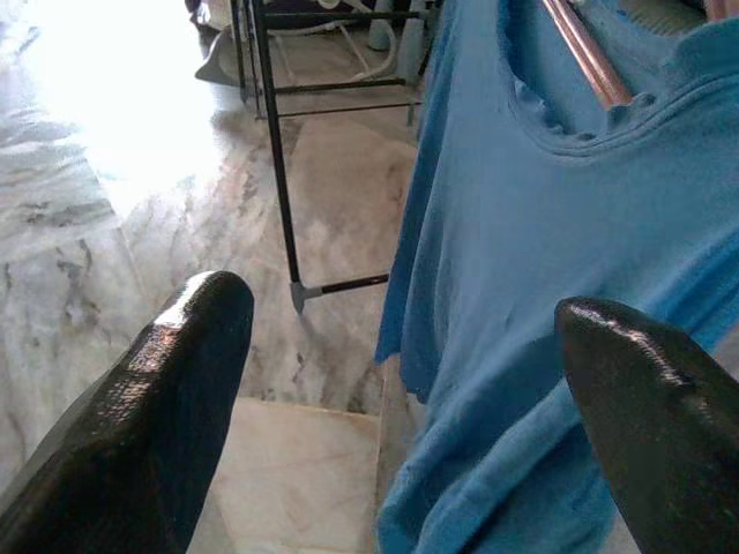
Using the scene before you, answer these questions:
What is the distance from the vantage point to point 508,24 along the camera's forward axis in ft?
0.917

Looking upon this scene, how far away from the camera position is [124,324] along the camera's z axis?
2.717 ft

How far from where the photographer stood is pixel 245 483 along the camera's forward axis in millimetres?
677

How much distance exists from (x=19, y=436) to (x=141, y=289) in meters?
0.299

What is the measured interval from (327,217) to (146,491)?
0.996 metres

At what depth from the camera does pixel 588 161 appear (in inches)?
8.12

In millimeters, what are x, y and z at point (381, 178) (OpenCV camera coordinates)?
(18, -243, 1143)

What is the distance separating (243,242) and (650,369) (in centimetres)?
95.9

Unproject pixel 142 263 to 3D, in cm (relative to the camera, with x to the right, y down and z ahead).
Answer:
(-45.7, -2.7, 91.6)

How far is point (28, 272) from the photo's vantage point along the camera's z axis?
0.881m

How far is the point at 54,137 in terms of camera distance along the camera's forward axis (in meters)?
1.145

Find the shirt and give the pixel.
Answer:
[544, 290]

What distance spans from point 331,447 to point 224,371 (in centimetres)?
68.6

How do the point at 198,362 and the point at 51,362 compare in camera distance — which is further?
the point at 51,362

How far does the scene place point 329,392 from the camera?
2.564ft

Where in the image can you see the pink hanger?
(589,51)

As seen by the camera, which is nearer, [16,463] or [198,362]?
[198,362]

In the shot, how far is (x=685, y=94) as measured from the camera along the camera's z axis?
15.8 cm
